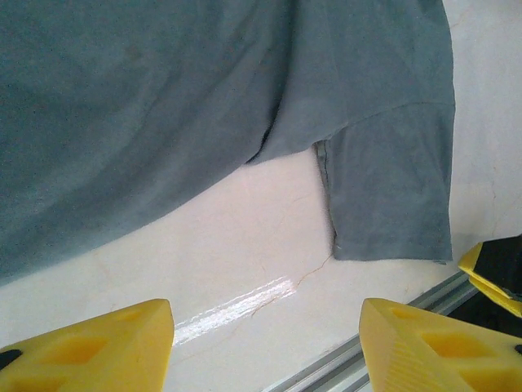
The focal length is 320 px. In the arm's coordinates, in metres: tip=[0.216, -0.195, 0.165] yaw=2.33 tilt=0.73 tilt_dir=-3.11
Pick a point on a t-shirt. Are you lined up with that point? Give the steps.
T-shirt: pixel (163, 106)
Spot straight below the gripper: (157, 260)
Gap right in the picture ≈ 0.002 m
Gap up in the picture ≈ 0.108 m
Picture right, in the arm's axes = (cos(yaw), sin(yaw)) = (cos(2.33), sin(2.33)) = (-0.688, 0.725)
Picture up, in the arm's axes = (-sin(yaw), cos(yaw)) = (-0.725, -0.688)
Move = gap right · picture right + gap up · picture up = 0.002 · (-0.688, 0.725) + 0.108 · (-0.725, -0.688) = (-0.080, -0.073) m
New position = tip + move = (0.216, -0.195) + (-0.080, -0.073) = (0.136, -0.268) m
Length of the move = √((-0.080)² + (-0.073)²) = 0.108 m
Lined up (within 0.02 m)? 0.108 ≥ 0.02, so no
